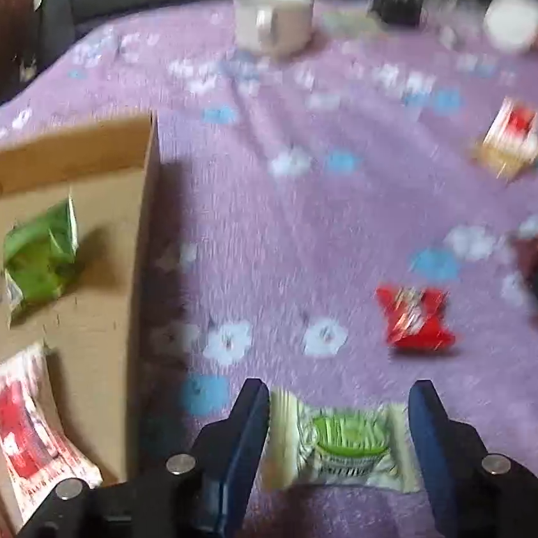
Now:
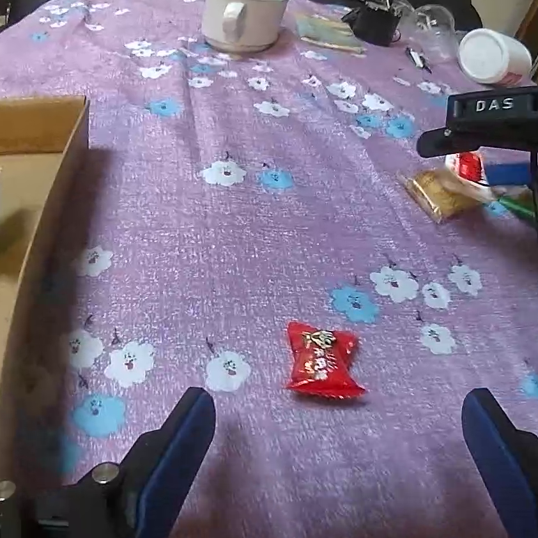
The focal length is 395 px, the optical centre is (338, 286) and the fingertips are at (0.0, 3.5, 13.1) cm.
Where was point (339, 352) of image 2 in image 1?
[429, 308]
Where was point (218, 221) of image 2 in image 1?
[293, 205]
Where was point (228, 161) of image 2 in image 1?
[293, 152]
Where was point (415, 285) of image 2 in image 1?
[491, 240]
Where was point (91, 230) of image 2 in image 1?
[171, 230]
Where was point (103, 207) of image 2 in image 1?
[180, 208]
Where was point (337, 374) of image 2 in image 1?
[429, 328]
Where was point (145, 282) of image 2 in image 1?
[233, 269]
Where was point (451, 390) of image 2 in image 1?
out of view
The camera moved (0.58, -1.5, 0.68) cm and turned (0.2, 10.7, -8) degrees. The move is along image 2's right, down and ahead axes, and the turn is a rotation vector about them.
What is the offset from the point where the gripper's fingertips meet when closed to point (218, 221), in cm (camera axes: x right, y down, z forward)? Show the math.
Match in image 1: (293, 205)
Lens distortion: small
With the camera's turn undone = (293, 205) rotated by (-0.2, -10.7, 8) degrees = (228, 193)
Disparity in y = 193 - 221 = -28 px
Pixels from centre = 193 - 286 = -93 px
Depth = (focal length * move down - pixels from centre * move ahead) / disparity = (395 * (-1.5) - (-93) * 0.68) / (-28) = (-592.5 - (-63.24)) / (-28) = -529.26 / (-28) = 18.9 cm
Right of the camera: about -6.0 cm
Down from the camera: about -3.2 cm
From the fingertips = (right, down, depth) - fingertips = (-6.0, -3.2, 18.9) - (0.0, 3.5, 13.1) = (-6.0, -6.7, 5.8) cm
Would the fingertips close on that exact spot? no
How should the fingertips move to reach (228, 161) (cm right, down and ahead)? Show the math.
Match in image 1: (293, 152)
Lens distortion: small
With the camera's turn undone = (293, 152) rotated by (-0.2, -10.7, 8) degrees = (236, 138)
Disparity in y = 138 - 161 = -23 px
Pixels from centre = 138 - 286 = -148 px
Depth = (focal length * move down - pixels from centre * move ahead) / disparity = (395 * (-1.5) - (-148) * 0.68) / (-23) = (-592.5 - (-100.64)) / (-23) = -491.86 / (-23) = 21.4 cm
Right of the camera: about -6.3 cm
Down from the camera: about -7.2 cm
From the fingertips = (right, down, depth) - fingertips = (-6.3, -7.2, 21.4) - (0.0, 3.5, 13.1) = (-6.3, -10.7, 8.3) cm
Would the fingertips close on that exact spot? no
